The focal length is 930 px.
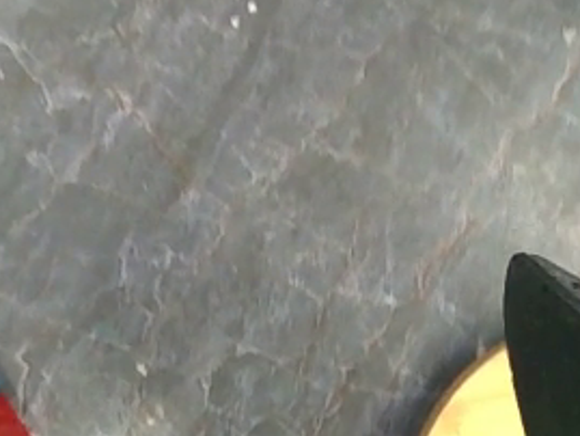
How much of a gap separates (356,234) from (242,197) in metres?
0.038

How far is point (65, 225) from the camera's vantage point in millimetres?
298

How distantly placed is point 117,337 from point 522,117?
5.83 inches

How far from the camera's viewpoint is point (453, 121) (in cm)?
30.4

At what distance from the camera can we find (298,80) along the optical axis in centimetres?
30.3

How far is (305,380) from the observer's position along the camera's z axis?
298 millimetres

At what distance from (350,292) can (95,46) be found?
4.52 inches

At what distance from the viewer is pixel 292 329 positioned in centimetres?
29.9

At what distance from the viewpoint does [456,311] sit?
300mm

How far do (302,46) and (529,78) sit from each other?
0.244ft

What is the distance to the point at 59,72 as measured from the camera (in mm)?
300

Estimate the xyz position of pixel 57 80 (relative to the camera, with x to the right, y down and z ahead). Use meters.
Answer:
(-0.077, -0.045, 0.300)

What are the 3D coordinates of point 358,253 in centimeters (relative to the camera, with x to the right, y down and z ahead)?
(2.1, 1.1, 30.0)

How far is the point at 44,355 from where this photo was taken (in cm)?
29.6

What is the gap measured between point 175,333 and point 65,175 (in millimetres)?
62

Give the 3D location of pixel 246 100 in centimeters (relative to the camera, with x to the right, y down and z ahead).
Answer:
(-1.4, -3.8, 30.2)

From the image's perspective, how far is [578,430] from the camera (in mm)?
119

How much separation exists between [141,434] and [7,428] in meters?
0.041
